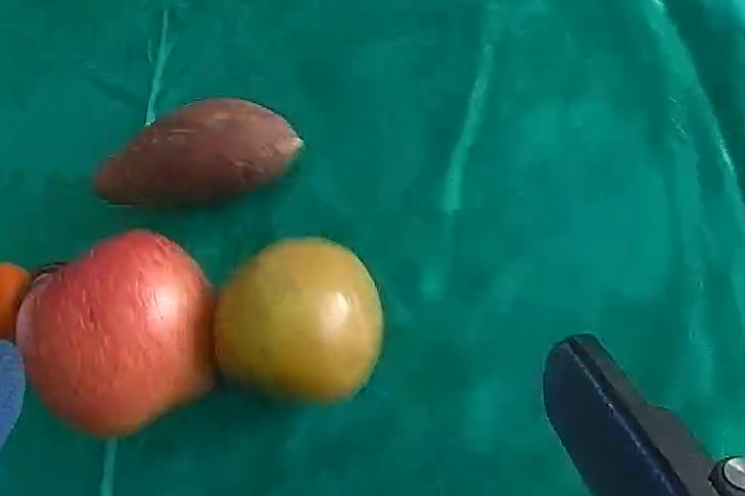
<question>Not the length, the width: how wide is the yellow-green fruit (cm)? Answer in JSON.</question>
<answer>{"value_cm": 5.0}</answer>
<question>distance from camera to the red apple (cm)? Answer in JSON.</question>
<answer>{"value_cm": 17.2}</answer>
